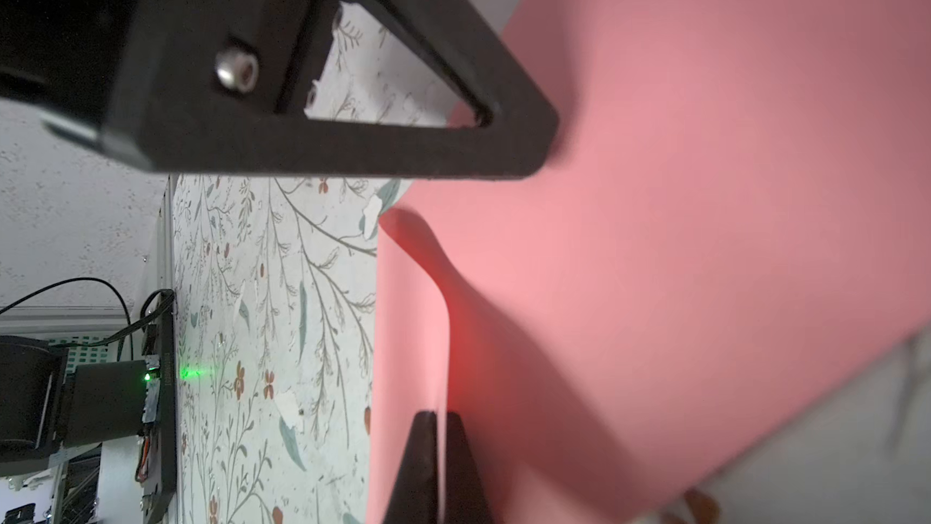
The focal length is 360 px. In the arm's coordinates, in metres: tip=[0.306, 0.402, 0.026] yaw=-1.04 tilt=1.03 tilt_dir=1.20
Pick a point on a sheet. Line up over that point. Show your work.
Sheet: pixel (710, 192)
Going straight down, the gripper lands at: (451, 429)
Gap right in the picture ≈ 0.065 m
Gap up in the picture ≈ 0.045 m
Picture right, in the arm's axes = (cos(yaw), sin(yaw)) = (cos(-1.04), sin(-1.04)) = (0.506, -0.862)
Picture up, in the arm's axes = (-sin(yaw), cos(yaw)) = (0.862, 0.506)
Move = gap right · picture right + gap up · picture up = 0.065 · (0.506, -0.862) + 0.045 · (0.862, 0.506) = (0.072, -0.033) m
New position = tip + move = (0.306, 0.402) + (0.072, -0.033) = (0.378, 0.369) m
Distance to move = √(0.072² + (-0.033)²) = 0.079 m
Lined up already (within 0.02 m)? 0.079 ≥ 0.02, so no
